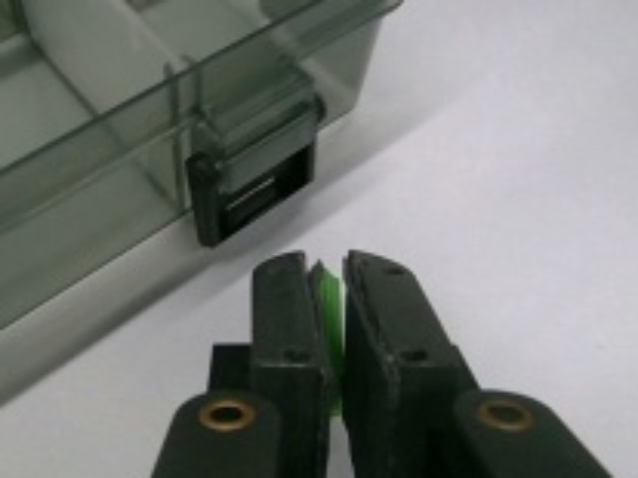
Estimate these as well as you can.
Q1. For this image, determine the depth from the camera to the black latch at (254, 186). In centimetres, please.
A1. 12.1cm.

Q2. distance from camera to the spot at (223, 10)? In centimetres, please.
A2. 16.5cm.

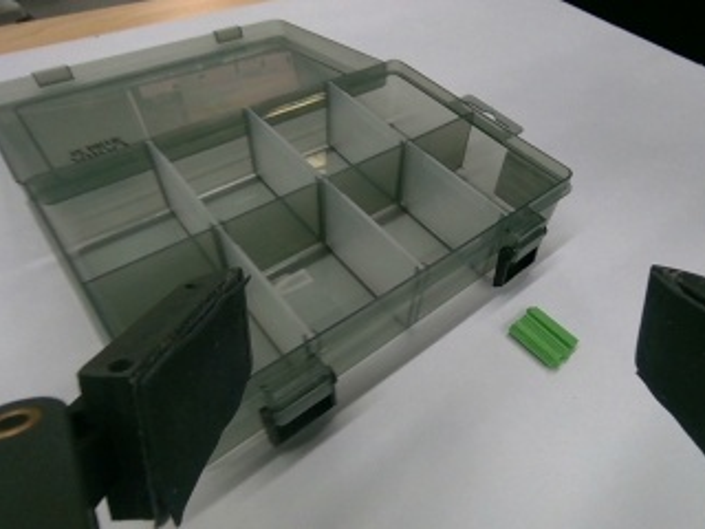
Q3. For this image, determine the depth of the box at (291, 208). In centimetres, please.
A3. 20.4cm.

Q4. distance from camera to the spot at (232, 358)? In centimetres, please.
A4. 8.9cm.

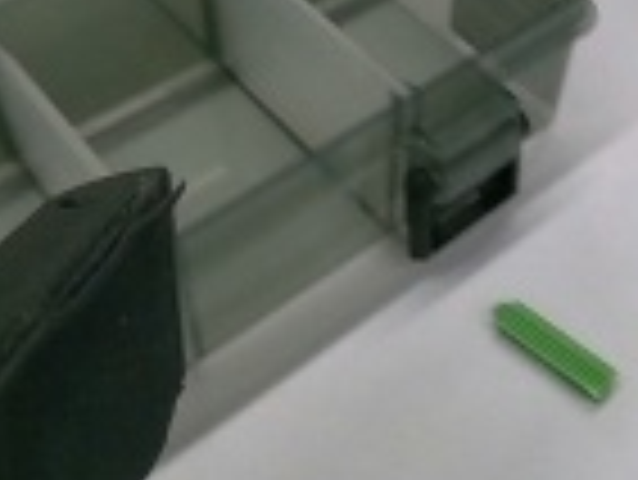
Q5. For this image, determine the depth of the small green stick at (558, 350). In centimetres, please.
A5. 17.9cm.

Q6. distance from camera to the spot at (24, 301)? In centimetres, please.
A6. 7.5cm.

